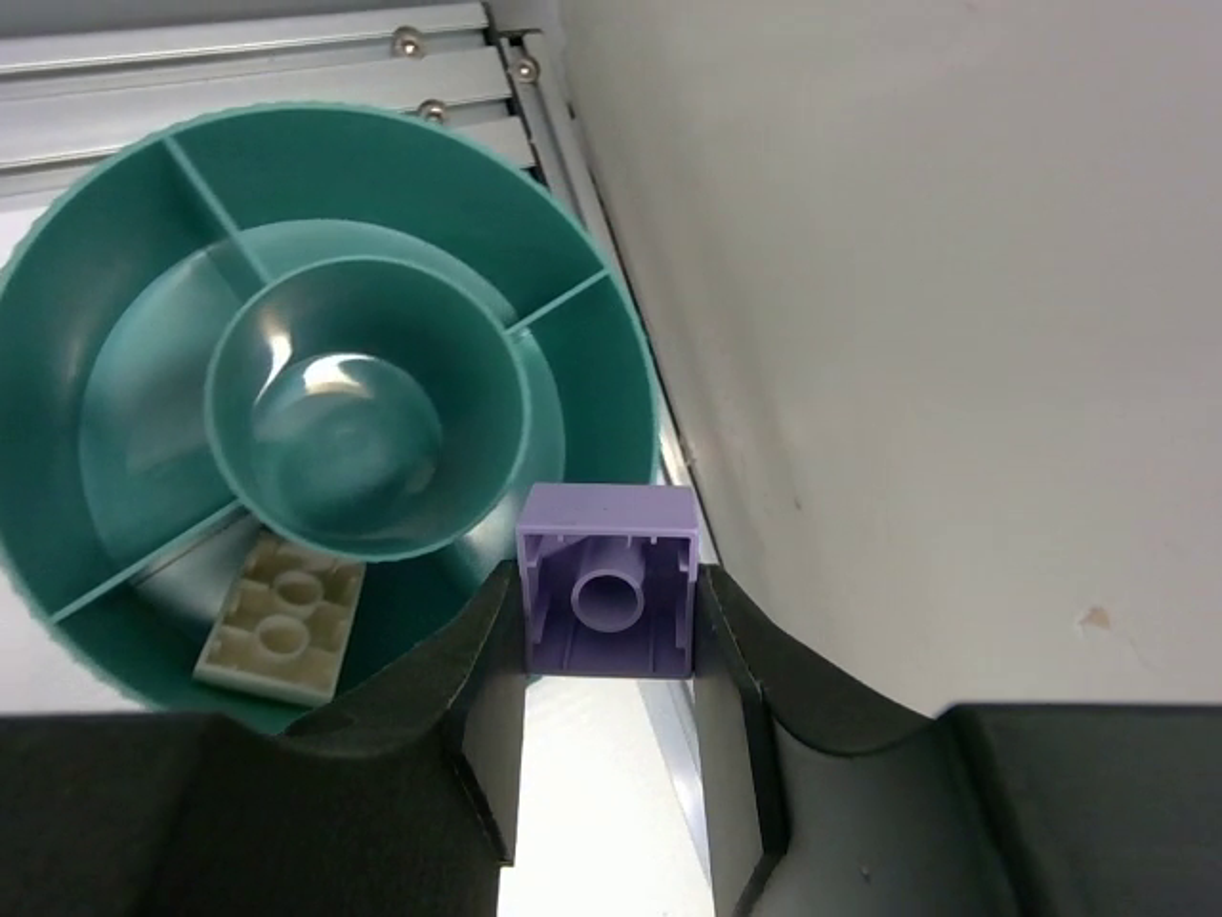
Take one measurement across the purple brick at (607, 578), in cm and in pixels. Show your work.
True span ≈ 3.4 cm
Opposite edges: (605, 674), (609, 485)
Span in pixels = √((609 - 605)² + (674 - 485)²) = 189 px
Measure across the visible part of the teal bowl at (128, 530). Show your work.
True span ≈ 14.2 cm
Opposite edges: (13, 578), (552, 198)
Span in pixels = √((552 - 13)² + (578 - 198)²) = 659 px
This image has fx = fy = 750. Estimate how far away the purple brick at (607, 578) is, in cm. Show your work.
Depth = focal length · true span / span in pixels = 750 · 3.4 / 189 = 13.5 cm
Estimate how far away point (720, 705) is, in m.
0.10
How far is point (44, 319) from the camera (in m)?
0.16
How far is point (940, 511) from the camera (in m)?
0.23
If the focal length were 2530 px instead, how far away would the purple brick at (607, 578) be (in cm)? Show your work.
Depth = focal length · true span / span in pixels = 2530 · 3.4 / 189 = 45.5 cm
